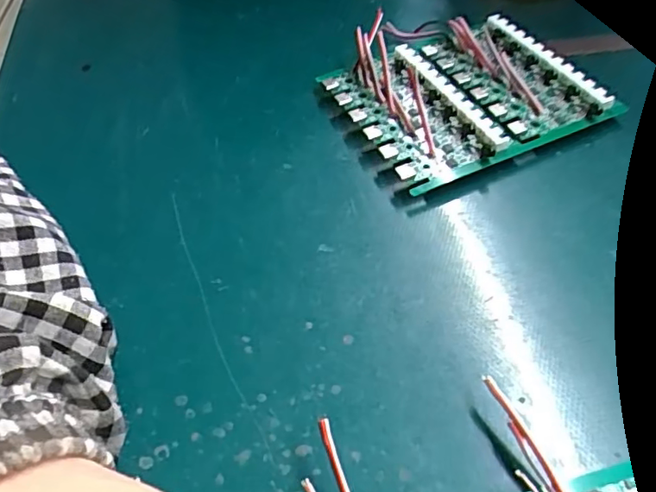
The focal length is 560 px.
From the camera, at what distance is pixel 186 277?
0.24 metres

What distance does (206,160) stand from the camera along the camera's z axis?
28.8cm

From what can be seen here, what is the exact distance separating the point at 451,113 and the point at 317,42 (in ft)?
0.42

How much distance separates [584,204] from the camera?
253mm

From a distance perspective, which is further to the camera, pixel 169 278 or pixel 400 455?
pixel 169 278

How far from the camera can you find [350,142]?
0.948ft

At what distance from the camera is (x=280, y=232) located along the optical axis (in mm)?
258

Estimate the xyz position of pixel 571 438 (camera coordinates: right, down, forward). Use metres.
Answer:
(0.083, 0.066, 0.191)

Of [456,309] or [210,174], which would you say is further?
[210,174]

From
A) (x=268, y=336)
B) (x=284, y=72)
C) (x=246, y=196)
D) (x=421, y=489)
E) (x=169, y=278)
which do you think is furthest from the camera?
(x=284, y=72)

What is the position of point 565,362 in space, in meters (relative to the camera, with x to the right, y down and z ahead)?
(0.088, 0.043, 0.209)

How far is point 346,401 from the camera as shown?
20.4cm

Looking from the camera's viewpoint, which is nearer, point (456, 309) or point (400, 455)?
point (400, 455)

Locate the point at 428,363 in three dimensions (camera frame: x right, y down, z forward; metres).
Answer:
(0.038, 0.044, 0.212)

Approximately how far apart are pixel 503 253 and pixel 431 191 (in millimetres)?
45

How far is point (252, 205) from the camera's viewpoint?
268 mm

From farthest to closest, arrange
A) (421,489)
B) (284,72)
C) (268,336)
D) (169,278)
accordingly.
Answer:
(284,72) → (169,278) → (268,336) → (421,489)

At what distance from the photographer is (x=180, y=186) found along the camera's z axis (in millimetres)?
280

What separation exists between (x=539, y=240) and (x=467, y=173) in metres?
0.05

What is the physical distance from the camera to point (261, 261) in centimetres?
24.7

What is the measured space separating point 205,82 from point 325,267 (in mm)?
164

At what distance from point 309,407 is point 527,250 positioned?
0.11 meters

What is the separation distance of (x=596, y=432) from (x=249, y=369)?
124 millimetres
